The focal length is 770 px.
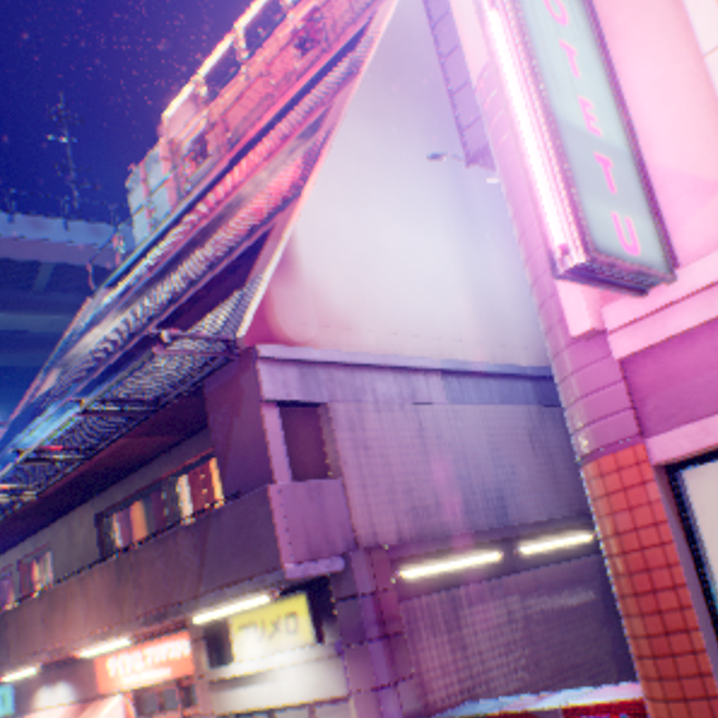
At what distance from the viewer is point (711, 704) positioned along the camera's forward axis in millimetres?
6198

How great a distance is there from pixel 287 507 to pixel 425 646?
2.79 meters

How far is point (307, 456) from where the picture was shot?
11.6m

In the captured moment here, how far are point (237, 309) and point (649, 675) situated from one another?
7.81 meters

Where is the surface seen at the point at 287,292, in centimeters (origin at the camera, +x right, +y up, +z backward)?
(-95, 91, -1135)

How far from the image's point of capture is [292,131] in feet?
57.1

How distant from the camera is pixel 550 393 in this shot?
1459cm

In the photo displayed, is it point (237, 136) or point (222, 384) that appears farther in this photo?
point (237, 136)

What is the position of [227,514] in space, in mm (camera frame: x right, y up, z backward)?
(-1716, -2136, -10661)

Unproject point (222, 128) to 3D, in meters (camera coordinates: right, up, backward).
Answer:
(-3.75, 6.55, -23.48)

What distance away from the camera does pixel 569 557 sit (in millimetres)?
13100

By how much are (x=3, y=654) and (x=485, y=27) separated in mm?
16211

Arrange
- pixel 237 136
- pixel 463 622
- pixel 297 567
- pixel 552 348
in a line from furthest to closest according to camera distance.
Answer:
pixel 237 136 > pixel 463 622 > pixel 297 567 > pixel 552 348

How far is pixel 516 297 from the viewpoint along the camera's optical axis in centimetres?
1510

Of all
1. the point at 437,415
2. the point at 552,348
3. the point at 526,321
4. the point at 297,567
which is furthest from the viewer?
the point at 526,321

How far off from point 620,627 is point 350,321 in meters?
7.44

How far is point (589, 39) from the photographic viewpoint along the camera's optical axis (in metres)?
7.06

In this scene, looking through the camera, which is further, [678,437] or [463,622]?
[463,622]

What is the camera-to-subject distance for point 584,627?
499 inches

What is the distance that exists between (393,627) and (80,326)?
20.3m

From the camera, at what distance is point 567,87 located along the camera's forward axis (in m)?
6.36

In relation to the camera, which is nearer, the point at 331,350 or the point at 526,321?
the point at 331,350

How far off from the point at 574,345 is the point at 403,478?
452 centimetres
